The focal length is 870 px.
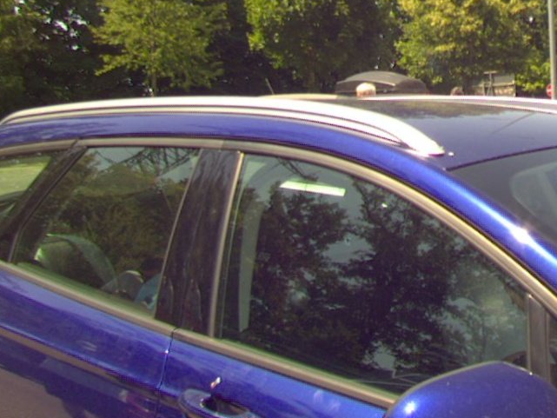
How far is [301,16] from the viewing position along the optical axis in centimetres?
3415

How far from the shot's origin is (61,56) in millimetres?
38770

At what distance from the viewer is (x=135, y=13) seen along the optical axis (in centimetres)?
3424

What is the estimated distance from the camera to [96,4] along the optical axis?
39139 millimetres

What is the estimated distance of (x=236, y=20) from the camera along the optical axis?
47392 millimetres

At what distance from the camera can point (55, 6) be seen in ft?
127

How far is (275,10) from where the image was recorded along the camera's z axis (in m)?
34.3

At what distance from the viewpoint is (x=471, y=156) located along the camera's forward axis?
2456 millimetres

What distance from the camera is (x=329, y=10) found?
112 feet
